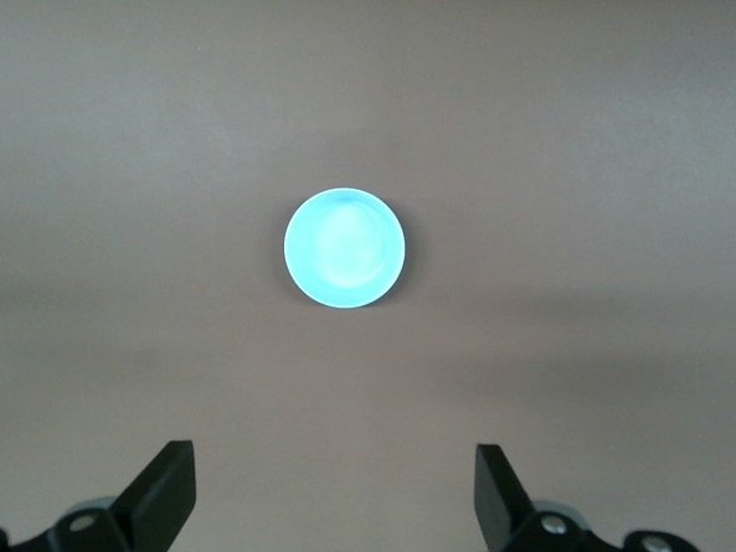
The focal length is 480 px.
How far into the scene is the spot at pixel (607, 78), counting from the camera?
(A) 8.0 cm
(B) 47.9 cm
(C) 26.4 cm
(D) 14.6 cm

(B)

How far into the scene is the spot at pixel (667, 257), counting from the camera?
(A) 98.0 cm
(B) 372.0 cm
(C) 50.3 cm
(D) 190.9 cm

(C)

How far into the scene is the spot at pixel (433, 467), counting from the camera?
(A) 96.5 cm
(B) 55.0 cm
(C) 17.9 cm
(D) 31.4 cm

(B)

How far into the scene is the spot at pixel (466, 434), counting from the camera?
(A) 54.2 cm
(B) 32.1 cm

(A)

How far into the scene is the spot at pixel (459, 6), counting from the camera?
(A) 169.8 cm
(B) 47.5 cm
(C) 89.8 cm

(B)

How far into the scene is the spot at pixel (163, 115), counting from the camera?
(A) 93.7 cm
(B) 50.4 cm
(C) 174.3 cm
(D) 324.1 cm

(B)

